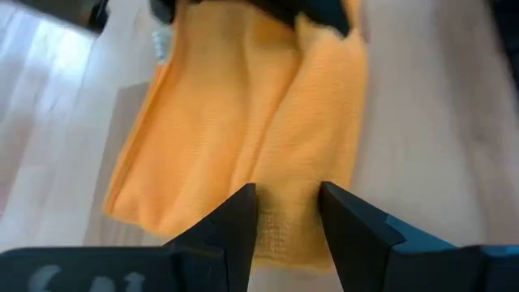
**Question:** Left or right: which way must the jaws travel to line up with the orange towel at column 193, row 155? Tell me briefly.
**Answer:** Left.

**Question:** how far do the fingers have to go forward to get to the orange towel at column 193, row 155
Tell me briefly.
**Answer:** Around 3.9cm to go.

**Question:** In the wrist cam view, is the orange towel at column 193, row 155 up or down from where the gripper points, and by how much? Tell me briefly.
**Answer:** Estimate: 0.2cm up.

